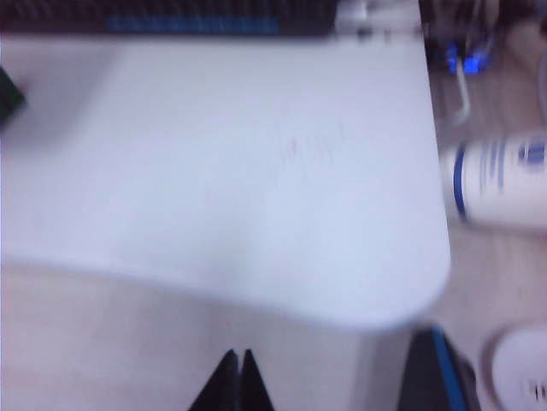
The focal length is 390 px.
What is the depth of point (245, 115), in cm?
31.6
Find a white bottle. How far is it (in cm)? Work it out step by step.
Pixel: (499, 178)
Edges: (494, 139), (494, 226)
Apparent size = 226 − 139 = 87 px
Real size ≈ 5.8 cm
Depth = focal length × real size ÷ apparent size = 390 × 5.8 ÷ 87 = 26.0 cm
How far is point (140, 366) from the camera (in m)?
0.25
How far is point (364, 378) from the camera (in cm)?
23.4
